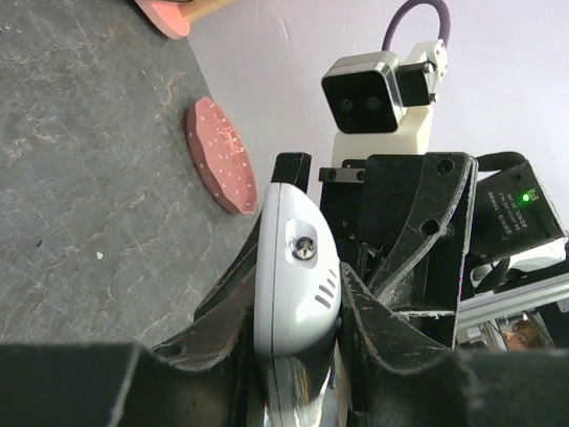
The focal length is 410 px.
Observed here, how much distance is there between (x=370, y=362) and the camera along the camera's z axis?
0.228 ft

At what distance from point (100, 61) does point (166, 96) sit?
0.437 feet

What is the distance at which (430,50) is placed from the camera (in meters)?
0.231

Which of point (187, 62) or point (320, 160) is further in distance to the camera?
point (320, 160)

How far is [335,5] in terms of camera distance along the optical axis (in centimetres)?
72.5

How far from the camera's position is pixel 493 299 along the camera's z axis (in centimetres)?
81.5

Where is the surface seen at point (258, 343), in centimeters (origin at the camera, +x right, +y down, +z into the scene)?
(-0.6, 2.9, 9.1)

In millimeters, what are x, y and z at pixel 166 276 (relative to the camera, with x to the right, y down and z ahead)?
(-119, 64, 422)

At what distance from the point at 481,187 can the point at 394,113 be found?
81 millimetres

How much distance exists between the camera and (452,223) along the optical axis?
0.195 m

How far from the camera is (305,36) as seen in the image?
2.444 ft

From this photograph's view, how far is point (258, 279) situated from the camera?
87 millimetres

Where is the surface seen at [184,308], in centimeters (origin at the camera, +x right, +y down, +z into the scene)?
(-10.3, 9.8, 43.1)

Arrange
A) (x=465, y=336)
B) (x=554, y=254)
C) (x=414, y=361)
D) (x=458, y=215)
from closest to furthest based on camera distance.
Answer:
(x=414, y=361) < (x=458, y=215) < (x=554, y=254) < (x=465, y=336)

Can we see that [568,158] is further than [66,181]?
Yes

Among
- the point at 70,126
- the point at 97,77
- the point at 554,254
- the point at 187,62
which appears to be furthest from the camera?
the point at 187,62

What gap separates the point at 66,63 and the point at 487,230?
0.388m

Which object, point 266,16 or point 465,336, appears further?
point 465,336

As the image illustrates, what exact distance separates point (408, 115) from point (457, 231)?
0.083m

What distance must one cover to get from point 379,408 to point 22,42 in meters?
0.401

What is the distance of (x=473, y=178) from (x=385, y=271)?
0.230ft

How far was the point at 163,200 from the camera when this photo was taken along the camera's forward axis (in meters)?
0.468

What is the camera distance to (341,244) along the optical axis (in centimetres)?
23.8
